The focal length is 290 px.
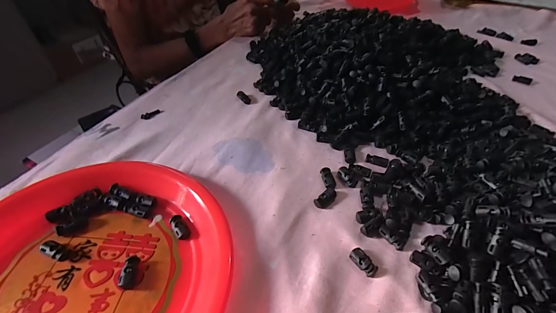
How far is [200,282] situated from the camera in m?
0.26

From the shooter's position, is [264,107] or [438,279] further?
[264,107]

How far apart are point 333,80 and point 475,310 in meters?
0.31

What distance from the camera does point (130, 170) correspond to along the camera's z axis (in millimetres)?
330

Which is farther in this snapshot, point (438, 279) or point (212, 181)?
point (212, 181)

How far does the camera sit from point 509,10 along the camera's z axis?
2.223 feet

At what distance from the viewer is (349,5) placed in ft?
2.40

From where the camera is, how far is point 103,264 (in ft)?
0.88

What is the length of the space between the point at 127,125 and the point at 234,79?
0.630 feet

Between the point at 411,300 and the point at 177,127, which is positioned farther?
the point at 177,127

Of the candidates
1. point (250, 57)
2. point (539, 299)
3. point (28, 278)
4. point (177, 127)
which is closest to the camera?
point (539, 299)

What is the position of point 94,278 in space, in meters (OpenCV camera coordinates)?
(-0.165, 0.110, 0.259)

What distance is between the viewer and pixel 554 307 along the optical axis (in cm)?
22.5

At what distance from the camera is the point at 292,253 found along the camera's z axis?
0.28 metres

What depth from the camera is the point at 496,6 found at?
2.287 ft

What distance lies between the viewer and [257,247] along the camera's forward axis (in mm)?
283

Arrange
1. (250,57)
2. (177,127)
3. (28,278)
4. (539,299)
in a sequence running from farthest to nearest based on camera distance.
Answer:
1. (250,57)
2. (177,127)
3. (28,278)
4. (539,299)

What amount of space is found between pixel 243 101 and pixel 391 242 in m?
0.29

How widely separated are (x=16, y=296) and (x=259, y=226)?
0.22 meters

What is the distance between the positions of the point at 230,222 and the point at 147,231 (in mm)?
87

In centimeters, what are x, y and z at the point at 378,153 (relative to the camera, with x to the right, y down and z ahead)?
(13.3, -0.4, 38.0)

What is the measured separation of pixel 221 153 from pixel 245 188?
0.06 m

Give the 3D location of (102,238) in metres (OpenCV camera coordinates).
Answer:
(-0.177, 0.082, 0.289)
